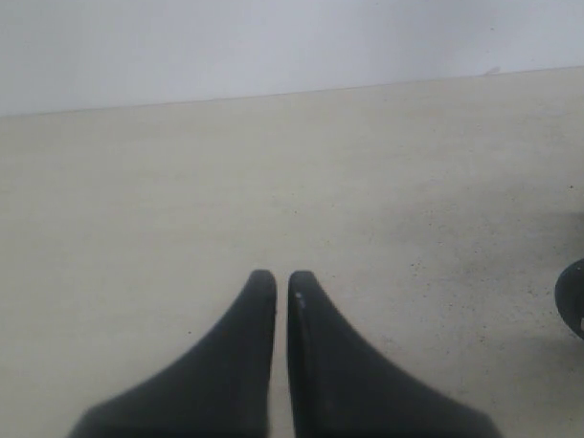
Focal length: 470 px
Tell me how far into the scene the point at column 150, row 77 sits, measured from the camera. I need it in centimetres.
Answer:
59.7
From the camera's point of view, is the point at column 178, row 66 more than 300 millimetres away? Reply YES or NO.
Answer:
YES
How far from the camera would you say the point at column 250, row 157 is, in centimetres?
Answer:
49.8
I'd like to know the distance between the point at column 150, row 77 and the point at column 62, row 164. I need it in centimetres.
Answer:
16.2
